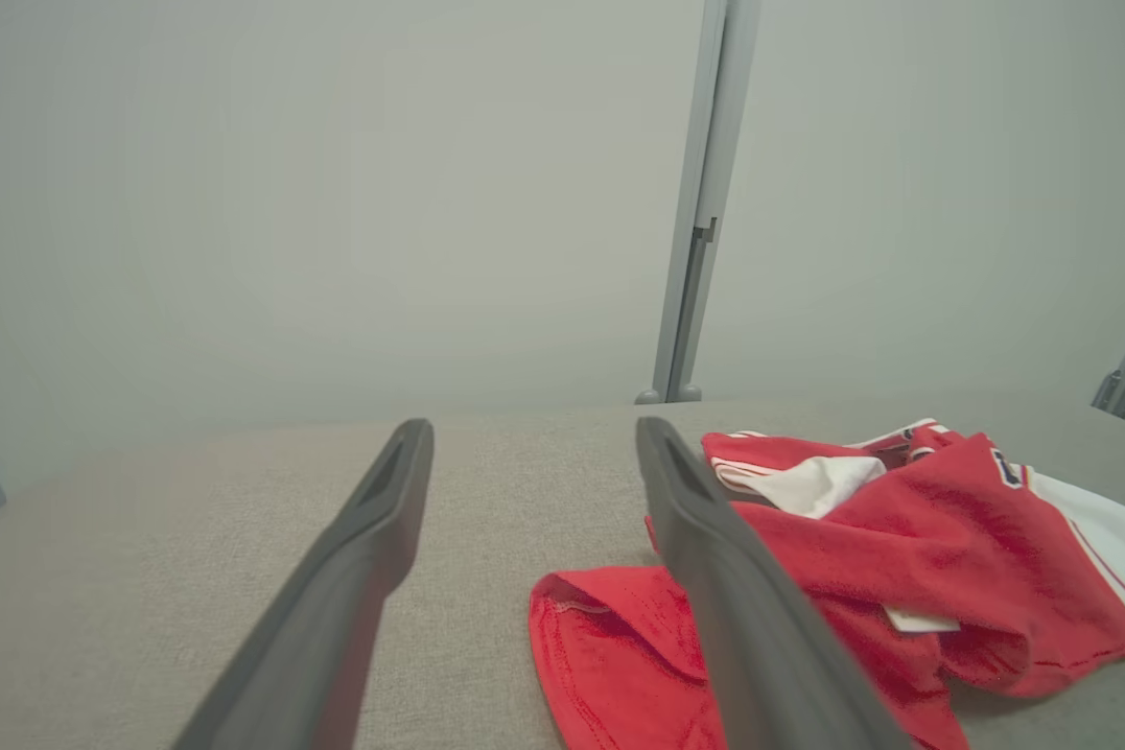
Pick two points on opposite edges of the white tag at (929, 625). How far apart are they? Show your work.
Physical size ≈ 2.6 cm
Endpoints: (889, 617), (954, 630)
Size in pixels = √((954 - 889)² + (630 - 617)²) = 66 px
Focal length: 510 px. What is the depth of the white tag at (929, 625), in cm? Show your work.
Distance from the camera = focal length · physical size / size in pixels = 510 · 2.6 / 66 = 20.1 cm
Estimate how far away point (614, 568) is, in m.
0.274
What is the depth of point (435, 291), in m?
0.691
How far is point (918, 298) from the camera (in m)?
0.844
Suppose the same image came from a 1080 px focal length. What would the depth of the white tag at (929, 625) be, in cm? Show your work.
Distance from the camera = focal length · physical size / size in pixels = 1080 · 2.6 / 66 = 42.5 cm
